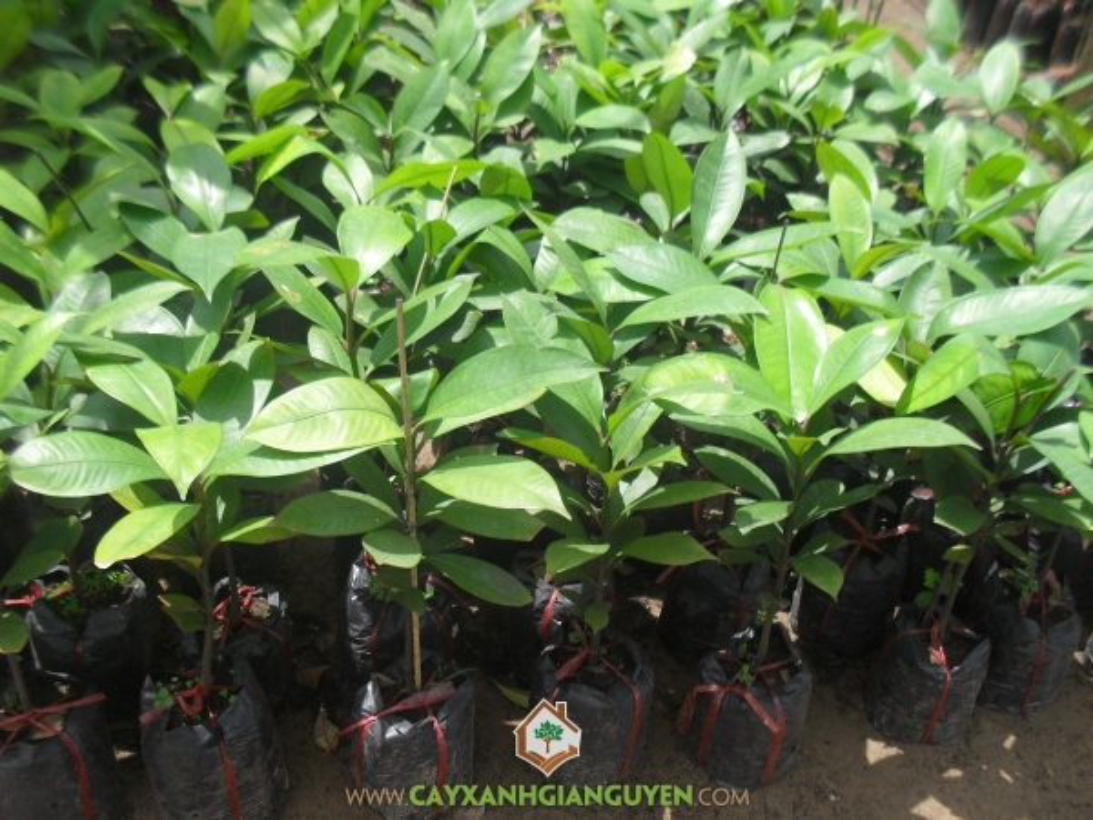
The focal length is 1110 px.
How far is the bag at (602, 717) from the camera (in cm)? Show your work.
Opposite edges: (607, 633), (607, 784)
True size ≈ 17.4 cm
Size in pixels = 784 − 633 = 151 px
Distance = focal length × true size / size in pixels = 1110 × 17.4 / 151 = 127.9 cm
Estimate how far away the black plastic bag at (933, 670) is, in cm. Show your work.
Opposite edges: (951, 617), (909, 743)
True size ≈ 16.1 cm
Size in pixels = √((951 − 909)² + (743 − 617)²) = 133 px
Distance = focal length × true size / size in pixels = 1110 × 16.1 / 133 = 134.4 cm
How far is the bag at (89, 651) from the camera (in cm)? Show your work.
Opposite edges: (116, 565), (116, 721)
True size ≈ 22.9 cm
Size in pixels = 721 − 565 = 156 px
Distance = focal length × true size / size in pixels = 1110 × 22.9 / 156 = 162.9 cm
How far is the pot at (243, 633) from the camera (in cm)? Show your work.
Opposite edges: (184, 634), (284, 696)
True size ≈ 14.8 cm
Size in pixels = √((284 − 184)² + (696 − 634)²) = 118 px
Distance = focal length × true size / size in pixels = 1110 × 14.8 / 118 = 139.2 cm
